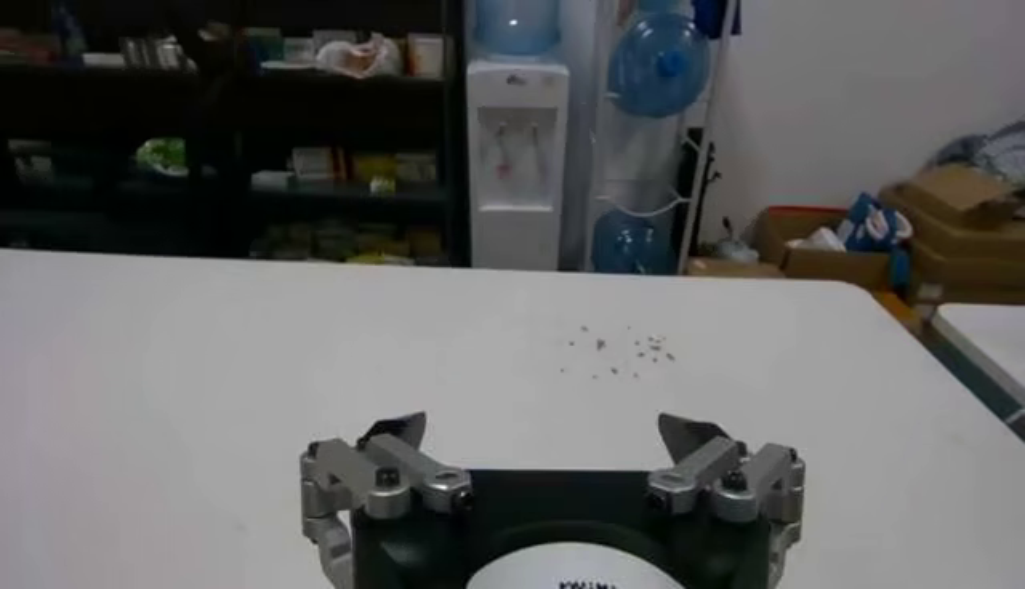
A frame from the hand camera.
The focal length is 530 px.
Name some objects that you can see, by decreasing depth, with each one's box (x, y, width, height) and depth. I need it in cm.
1. white bottle rack: [583, 0, 155, 274]; 198.9 cm
2. cardboard box: [756, 208, 133, 82]; 195.8 cm
3. black shelf: [0, 0, 468, 262]; 184.0 cm
4. blue water jug: [591, 210, 85, 65]; 178.7 cm
5. cardboard box: [687, 258, 98, 20]; 178.0 cm
6. cardboard box: [905, 165, 117, 64]; 172.7 cm
7. cardboard box: [881, 186, 144, 75]; 168.0 cm
8. cardboard box: [910, 240, 115, 50]; 167.6 cm
9. white water dispenser: [468, 59, 101, 211]; 155.4 cm
10. white plastic bag: [316, 34, 86, 44]; 151.1 cm
11. blue water jug: [609, 0, 100, 118]; 139.0 cm

